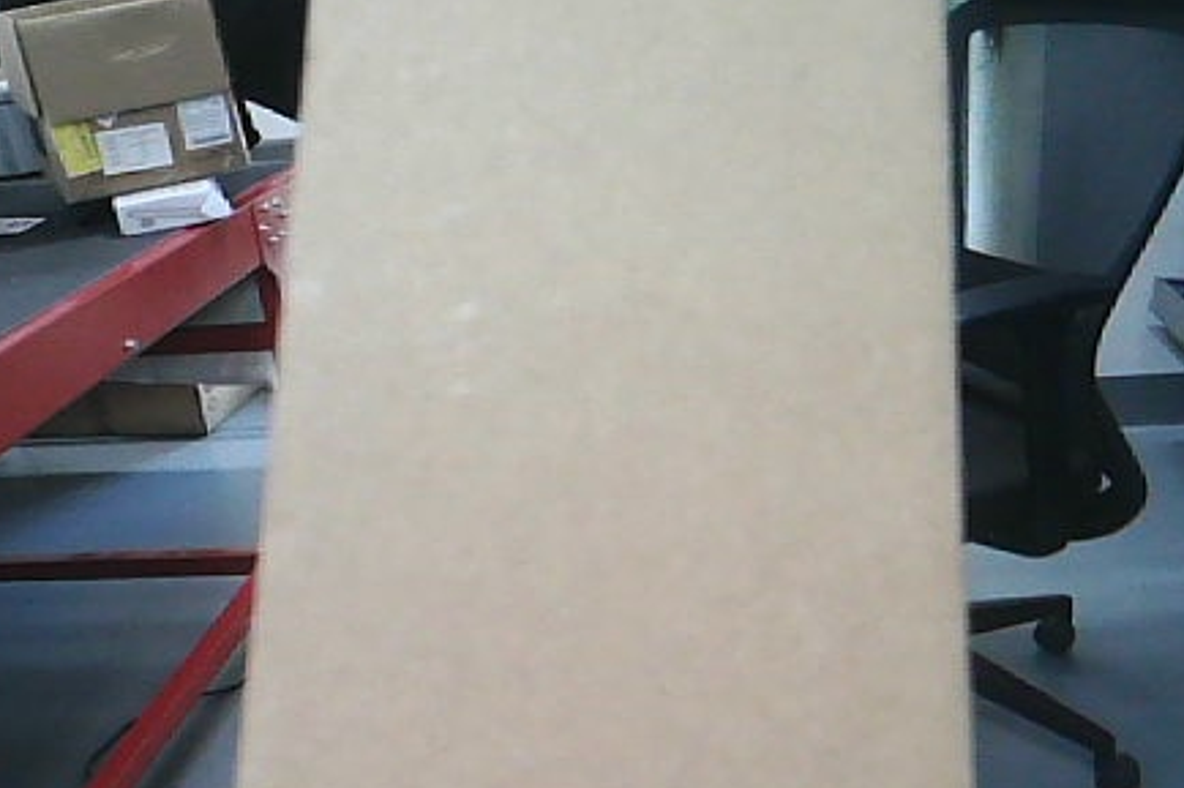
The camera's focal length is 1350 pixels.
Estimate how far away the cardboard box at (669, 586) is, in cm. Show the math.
Physical size ≈ 4.4 cm
Edge pixels: (260, 586), (961, 586)
Size in pixels = 961 - 260 = 701 px
Depth = focal length × physical size / size in pixels = 1350 × 4.4 / 701 = 8.5 cm
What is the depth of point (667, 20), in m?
0.095
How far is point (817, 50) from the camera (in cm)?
9.4
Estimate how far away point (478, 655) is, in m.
0.083
